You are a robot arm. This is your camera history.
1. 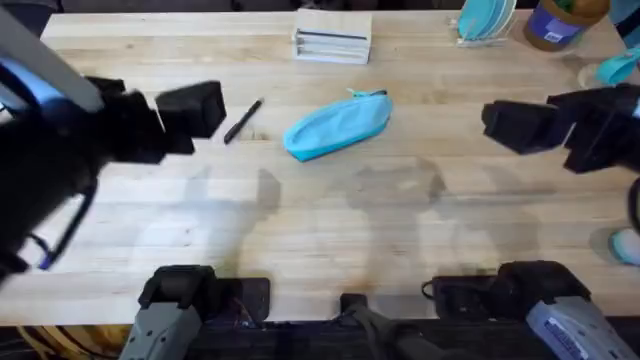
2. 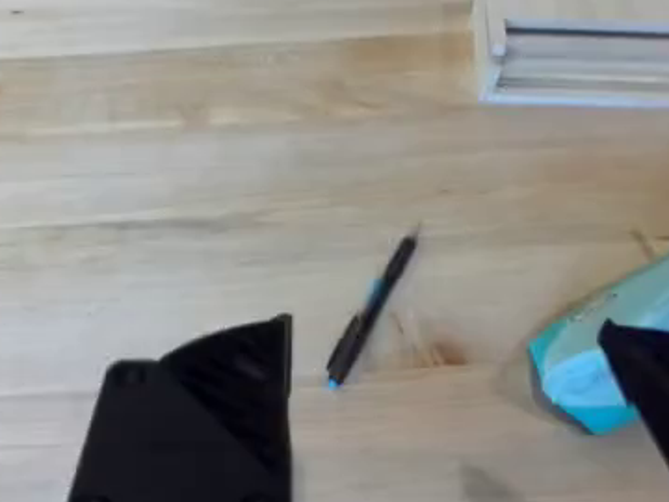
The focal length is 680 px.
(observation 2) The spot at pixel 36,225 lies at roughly 505 millimeters from the camera.
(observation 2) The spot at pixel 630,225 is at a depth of 522 millimeters.
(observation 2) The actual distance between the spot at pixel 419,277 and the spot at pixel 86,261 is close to 246 millimeters.
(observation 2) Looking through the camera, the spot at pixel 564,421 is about 456 millimeters away.
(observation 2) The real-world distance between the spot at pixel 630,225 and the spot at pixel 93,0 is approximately 493 millimeters.
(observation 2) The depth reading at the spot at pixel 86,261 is 493 millimeters.
